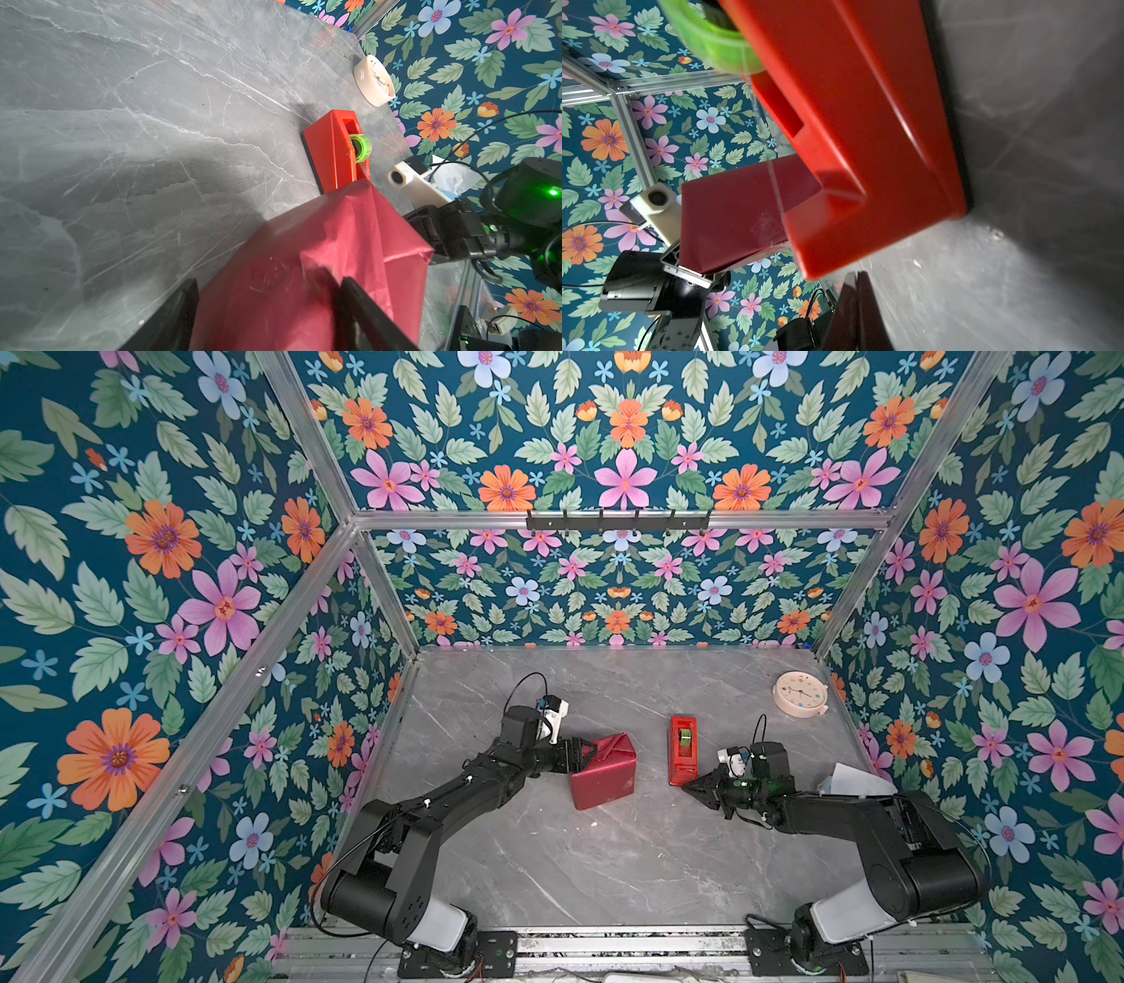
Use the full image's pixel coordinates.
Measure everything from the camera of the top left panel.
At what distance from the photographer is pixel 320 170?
296 mm

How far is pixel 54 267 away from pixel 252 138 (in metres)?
0.21

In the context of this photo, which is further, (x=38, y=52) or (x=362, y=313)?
(x=38, y=52)

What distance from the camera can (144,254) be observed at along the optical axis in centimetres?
16.1

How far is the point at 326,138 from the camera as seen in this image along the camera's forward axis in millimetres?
280

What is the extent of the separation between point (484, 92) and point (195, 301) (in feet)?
2.48

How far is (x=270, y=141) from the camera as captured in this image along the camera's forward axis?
278 millimetres

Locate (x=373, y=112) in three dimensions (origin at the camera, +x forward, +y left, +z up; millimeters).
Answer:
(519, -274, 162)

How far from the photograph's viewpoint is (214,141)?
0.23 meters

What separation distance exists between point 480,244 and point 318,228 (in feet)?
0.79

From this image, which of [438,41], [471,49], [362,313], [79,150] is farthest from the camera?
[438,41]

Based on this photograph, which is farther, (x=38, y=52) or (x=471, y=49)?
(x=471, y=49)

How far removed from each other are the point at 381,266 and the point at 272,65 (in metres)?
0.33

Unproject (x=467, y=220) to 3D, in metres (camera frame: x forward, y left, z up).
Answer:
(0.229, -0.232, -0.047)

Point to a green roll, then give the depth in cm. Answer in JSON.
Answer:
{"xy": [361, 147], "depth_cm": 27.5}

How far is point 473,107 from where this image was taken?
52.0 centimetres

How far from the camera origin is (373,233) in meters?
0.11

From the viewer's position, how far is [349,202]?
0.393 feet
